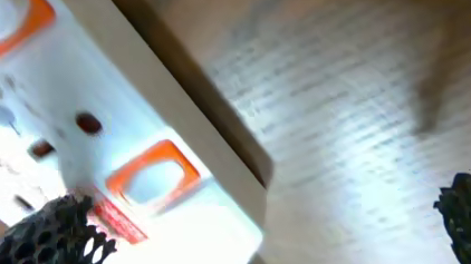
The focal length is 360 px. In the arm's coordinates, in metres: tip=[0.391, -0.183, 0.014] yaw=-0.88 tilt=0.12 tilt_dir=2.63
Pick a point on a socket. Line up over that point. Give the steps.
Socket: pixel (65, 75)
Spot straight below the gripper: (259, 156)
Error right in the image ≈ -0.043 m
Error up in the image ≈ 0.038 m
Image right, in the arm's axes = (cos(yaw), sin(yaw)) = (cos(-0.88), sin(-0.88)) = (0.637, -0.771)
Image up, in the arm's axes = (-sin(yaw), cos(yaw)) = (0.771, 0.637)
Move = error right × image right + error up × image up = -0.043 × (0.637, -0.771) + 0.038 × (0.771, 0.637) = (0.002, 0.057) m
Target = tip + move = (0.391, -0.183) + (0.002, 0.057) = (0.393, -0.126) m
Distance to move = √(0.002² + 0.057²) = 0.057 m
Lined up before moving (within 0.02 m)? 0.057 ≥ 0.02, so no
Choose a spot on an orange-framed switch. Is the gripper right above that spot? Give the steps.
Orange-framed switch: pixel (155, 177)
Spot straight below the gripper: (259, 156)
Error right in the image ≈ -0.026 m
Error up in the image ≈ 0.008 m, ignoring height (the point only appears below the landing spot because of the viewpoint)
Image right, in the arm's axes = (cos(yaw), sin(yaw)) = (cos(-0.88), sin(-0.88)) = (0.637, -0.771)
Image up, in the arm's axes = (-sin(yaw), cos(yaw)) = (0.771, 0.637)
Move = error right × image right + error up × image up = -0.026 × (0.637, -0.771) + 0.008 × (0.771, 0.637) = (-0.010, 0.025) m
Target = tip + move = (0.391, -0.183) + (-0.010, 0.025) = (0.381, -0.158) m
Distance to move = √((-0.010)² + 0.025²) = 0.027 m
Lined up (within 0.02 m)? 0.027 ≥ 0.02, so no
